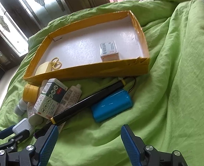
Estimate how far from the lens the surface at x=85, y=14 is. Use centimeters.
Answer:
From the lens, the surface at x=85, y=14 is about 33.7 centimeters away.
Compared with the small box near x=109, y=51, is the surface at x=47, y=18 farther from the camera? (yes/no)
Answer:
yes
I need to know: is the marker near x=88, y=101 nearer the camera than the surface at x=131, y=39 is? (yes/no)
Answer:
yes
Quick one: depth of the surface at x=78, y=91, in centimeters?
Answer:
From the viewpoint of this photo, the surface at x=78, y=91 is 20.0 centimeters away.
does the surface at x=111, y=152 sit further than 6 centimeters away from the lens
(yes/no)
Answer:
yes
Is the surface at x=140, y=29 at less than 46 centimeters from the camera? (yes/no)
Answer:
yes
